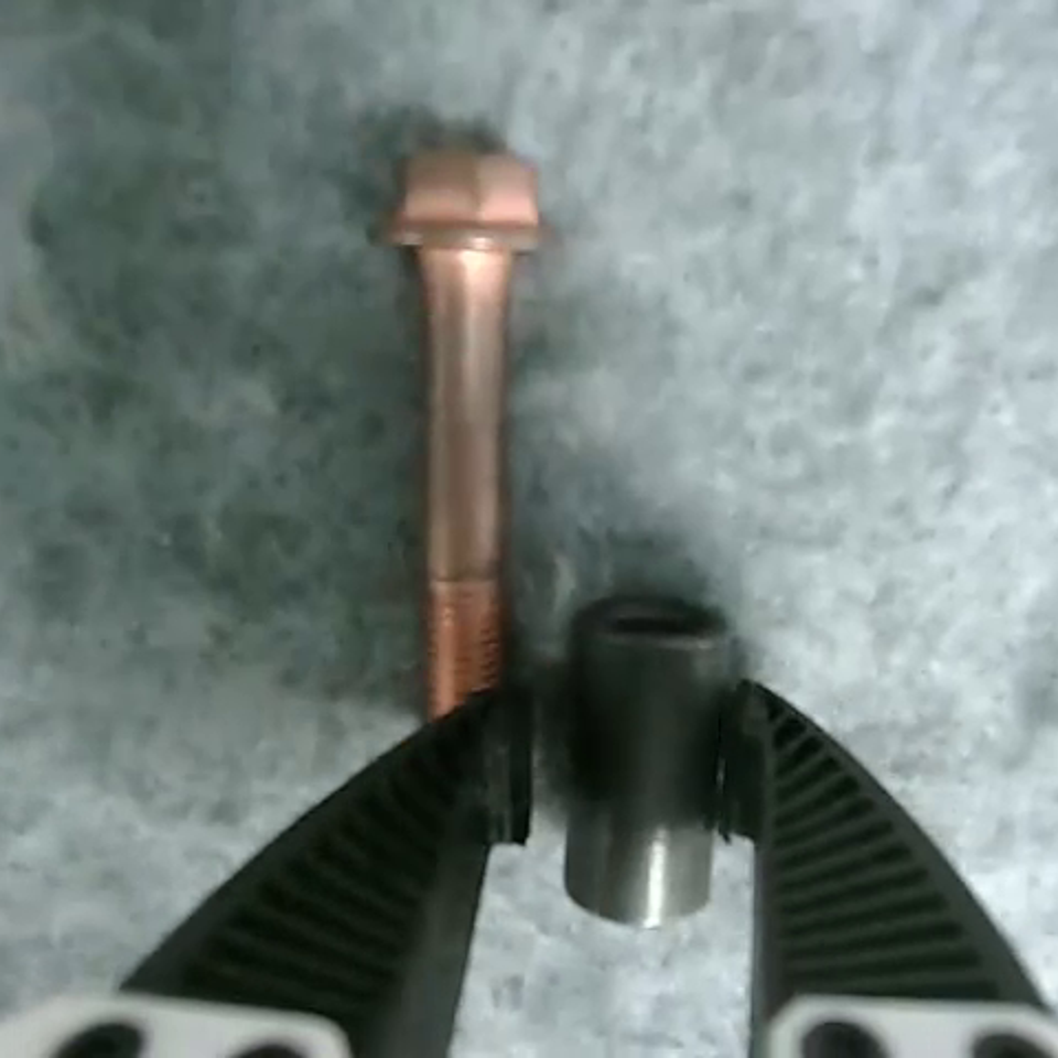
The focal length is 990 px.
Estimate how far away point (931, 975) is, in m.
0.08
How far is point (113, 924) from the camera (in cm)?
12.9
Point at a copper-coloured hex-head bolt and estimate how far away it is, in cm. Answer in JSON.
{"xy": [468, 214], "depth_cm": 10.1}
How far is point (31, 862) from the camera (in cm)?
12.8
